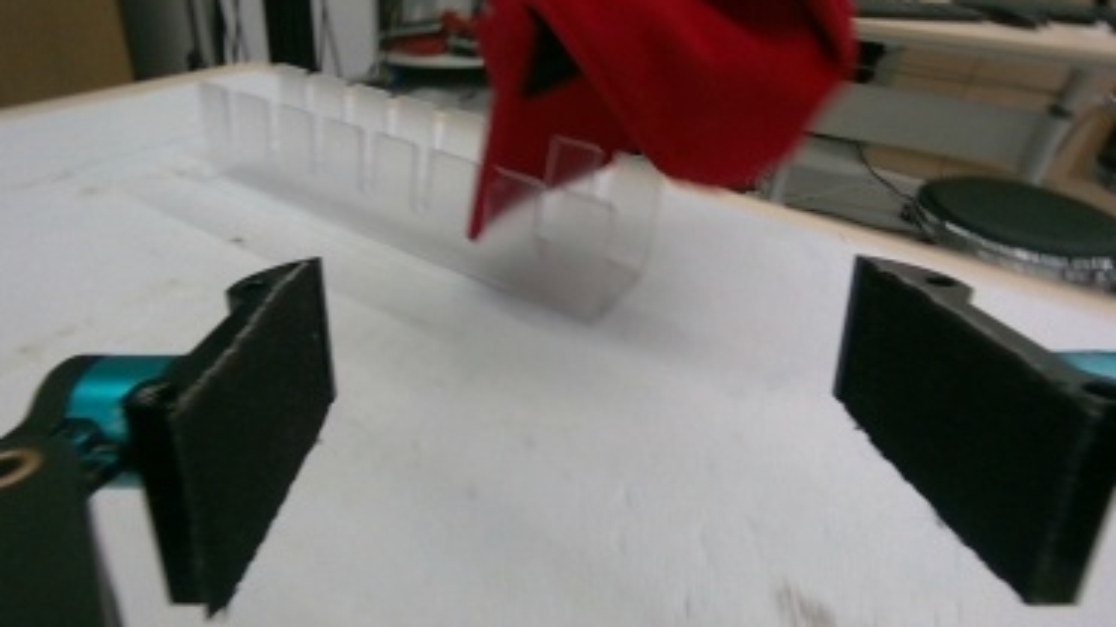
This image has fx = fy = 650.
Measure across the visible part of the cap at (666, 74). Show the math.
True size ~ 14.8 cm
Edge pixels: (487, 74), (851, 74)
Size in the image = 851 - 487 = 364 px
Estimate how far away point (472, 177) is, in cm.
32.4
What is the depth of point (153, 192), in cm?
42.4
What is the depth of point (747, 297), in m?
0.356
